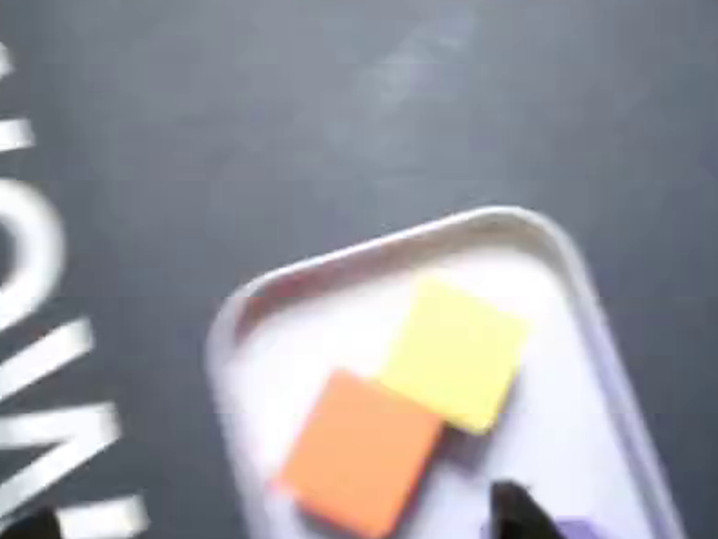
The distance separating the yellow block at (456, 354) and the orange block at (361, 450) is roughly 28 millimeters.
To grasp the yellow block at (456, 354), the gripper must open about 25 millimeters.
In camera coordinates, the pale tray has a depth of 146 millimeters.
